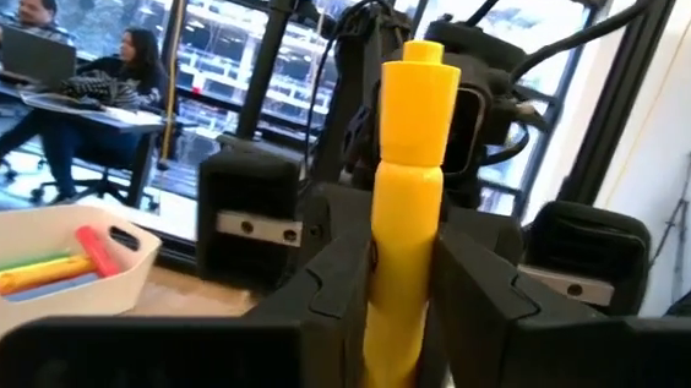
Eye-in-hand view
Question: Relative to the gripper's current aim, how far over and up or down is the thick yellow marker at (419, 82)? Tell me briefly.
Answer: Translate 2 millimeters to the right and 44 millimeters up.

